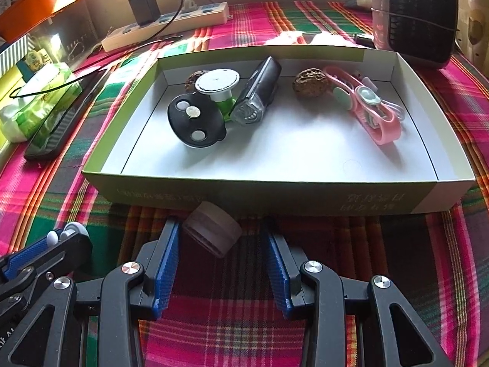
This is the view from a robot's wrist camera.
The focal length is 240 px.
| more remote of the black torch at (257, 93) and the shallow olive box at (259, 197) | the black torch |
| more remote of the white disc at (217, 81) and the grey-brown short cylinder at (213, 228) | the white disc |
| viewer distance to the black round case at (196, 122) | 17 cm |
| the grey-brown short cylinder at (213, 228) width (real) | 3 cm |
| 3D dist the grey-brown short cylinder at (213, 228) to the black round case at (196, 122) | 8 cm |
